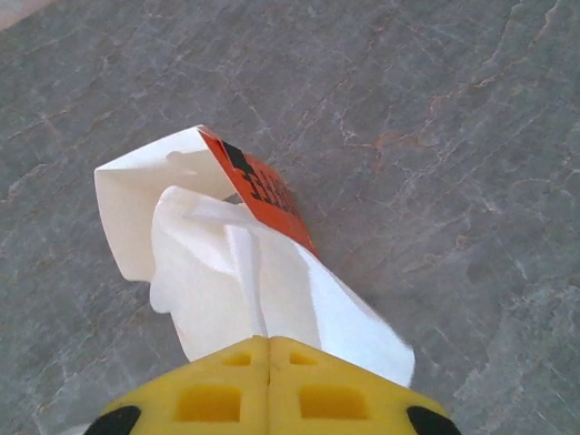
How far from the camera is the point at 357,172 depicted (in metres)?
0.30

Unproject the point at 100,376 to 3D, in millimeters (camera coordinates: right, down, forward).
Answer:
(-128, 108, 292)

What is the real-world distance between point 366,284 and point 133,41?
0.875 feet

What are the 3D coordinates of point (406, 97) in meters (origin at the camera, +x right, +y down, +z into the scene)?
(0.081, -0.085, 0.303)

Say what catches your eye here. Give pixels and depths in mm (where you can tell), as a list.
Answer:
- orange label (262, 186)
- white paper coffee filter (235, 266): 150 mm

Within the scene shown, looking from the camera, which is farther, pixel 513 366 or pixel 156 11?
pixel 156 11

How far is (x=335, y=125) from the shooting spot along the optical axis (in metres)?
0.31

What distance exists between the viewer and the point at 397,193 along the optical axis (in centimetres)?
29.0

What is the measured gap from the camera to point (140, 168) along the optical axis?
18.5cm

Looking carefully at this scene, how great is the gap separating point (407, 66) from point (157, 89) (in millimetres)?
190

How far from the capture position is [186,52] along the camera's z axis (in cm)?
33.7

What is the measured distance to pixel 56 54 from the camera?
0.35 metres

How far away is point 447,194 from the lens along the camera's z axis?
11.24 inches

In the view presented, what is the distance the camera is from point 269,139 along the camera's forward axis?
311 mm

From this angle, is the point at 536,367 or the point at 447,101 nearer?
the point at 536,367

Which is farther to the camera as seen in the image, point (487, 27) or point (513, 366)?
point (487, 27)

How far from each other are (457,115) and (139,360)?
27.0 centimetres

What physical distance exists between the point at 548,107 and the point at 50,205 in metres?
0.36
